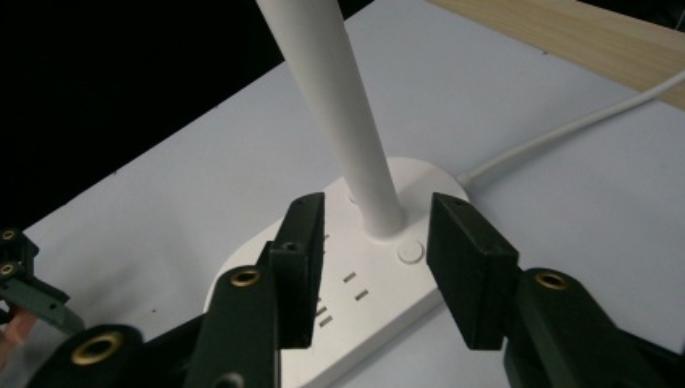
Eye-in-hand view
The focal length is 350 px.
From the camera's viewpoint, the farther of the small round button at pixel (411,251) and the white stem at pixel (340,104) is the small round button.
